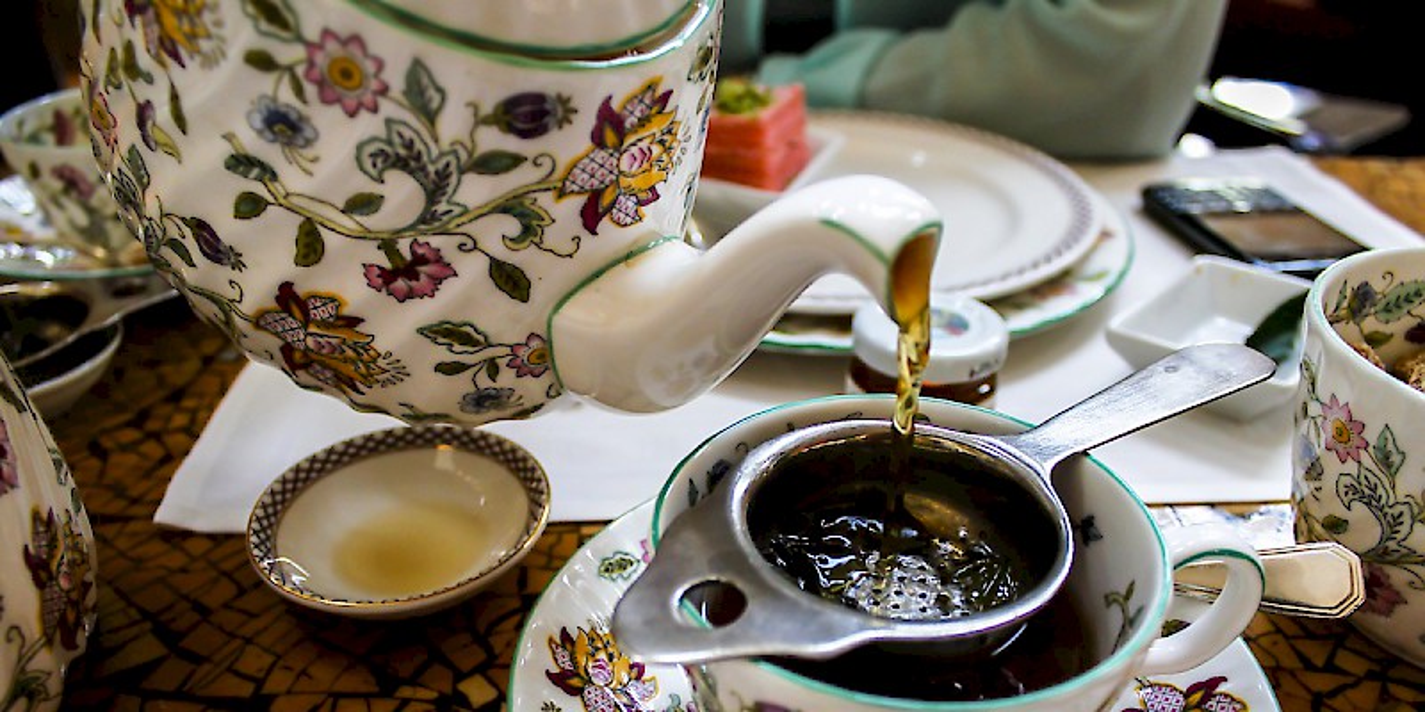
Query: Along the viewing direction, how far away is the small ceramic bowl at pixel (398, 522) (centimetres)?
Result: I'd estimate 38.3 centimetres.
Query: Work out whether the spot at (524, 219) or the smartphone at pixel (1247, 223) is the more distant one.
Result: I think the smartphone at pixel (1247, 223).
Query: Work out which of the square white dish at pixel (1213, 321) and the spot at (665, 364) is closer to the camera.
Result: It's the spot at (665, 364).
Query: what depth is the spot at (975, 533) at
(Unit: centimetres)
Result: Roughly 32.9 centimetres from the viewpoint.
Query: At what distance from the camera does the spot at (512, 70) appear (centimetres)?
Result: I'd say 29.1 centimetres.
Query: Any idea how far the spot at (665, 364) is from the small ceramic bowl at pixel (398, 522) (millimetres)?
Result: Roughly 110 millimetres.
